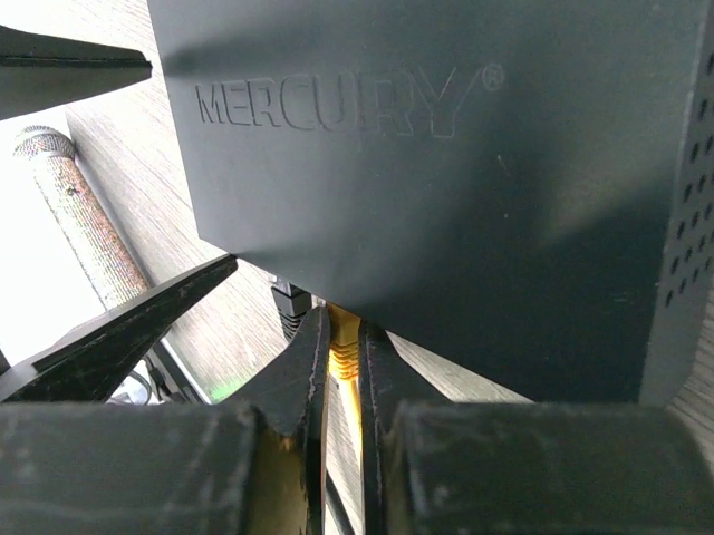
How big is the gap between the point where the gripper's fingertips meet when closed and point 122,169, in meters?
0.266

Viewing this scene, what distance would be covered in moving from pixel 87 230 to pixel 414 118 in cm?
37.3

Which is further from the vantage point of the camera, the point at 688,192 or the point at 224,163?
the point at 224,163

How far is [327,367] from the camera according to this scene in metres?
0.102

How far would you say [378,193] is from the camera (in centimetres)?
9.9

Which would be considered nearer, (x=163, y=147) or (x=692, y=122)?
(x=692, y=122)

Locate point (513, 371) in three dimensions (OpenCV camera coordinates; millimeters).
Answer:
(29, 19, 88)

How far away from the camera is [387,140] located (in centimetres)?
9.2

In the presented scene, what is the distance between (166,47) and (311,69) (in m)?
0.071

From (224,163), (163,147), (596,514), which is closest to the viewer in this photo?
(596,514)

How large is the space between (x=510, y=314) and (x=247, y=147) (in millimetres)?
85

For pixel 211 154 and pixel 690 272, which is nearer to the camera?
pixel 690 272

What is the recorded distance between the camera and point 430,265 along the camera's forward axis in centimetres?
9.5

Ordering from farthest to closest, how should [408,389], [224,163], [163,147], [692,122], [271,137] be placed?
[163,147] > [224,163] > [271,137] > [408,389] > [692,122]

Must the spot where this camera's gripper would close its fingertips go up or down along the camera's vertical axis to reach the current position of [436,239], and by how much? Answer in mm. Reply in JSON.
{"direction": "up", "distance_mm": 23}

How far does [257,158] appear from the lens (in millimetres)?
129

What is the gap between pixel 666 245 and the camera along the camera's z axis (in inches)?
2.45

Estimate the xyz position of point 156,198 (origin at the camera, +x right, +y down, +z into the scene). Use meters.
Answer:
(-0.126, -0.043, 0.302)

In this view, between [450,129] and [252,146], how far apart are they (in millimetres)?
65

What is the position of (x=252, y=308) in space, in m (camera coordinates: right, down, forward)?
(-0.051, 0.020, 0.238)

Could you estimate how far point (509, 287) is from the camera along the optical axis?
0.270 feet

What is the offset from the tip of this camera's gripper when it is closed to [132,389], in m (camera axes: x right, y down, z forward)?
(-0.196, 0.091, 0.275)

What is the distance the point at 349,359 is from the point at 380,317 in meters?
0.021

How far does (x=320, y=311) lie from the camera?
5.37 inches

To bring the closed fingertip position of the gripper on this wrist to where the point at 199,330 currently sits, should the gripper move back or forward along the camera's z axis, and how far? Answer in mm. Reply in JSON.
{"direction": "forward", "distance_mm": 176}

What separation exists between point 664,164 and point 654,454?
0.135 ft

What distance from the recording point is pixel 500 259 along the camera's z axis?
8.2cm
